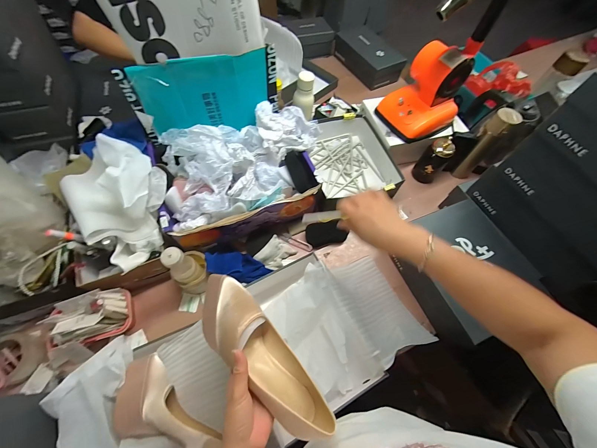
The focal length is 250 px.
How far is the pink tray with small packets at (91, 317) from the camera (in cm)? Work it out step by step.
Edges: (38, 324), (131, 297)
Actual span across the view ≈ 21.4 cm
Apparent span = √((131 − 38)² + (324 − 297)²) = 97 px
Depth = focal length × actual span / apparent span = 250 × 21.4 / 97 = 55.2 cm
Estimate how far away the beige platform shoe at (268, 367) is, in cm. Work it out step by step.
Edges: (209, 278), (325, 438)
Actual span across the view ≈ 29.3 cm
Apparent span = √((325 − 209)² + (438 − 278)²) = 198 px
Depth = focal length × actual span / apparent span = 250 × 29.3 / 198 = 37.0 cm
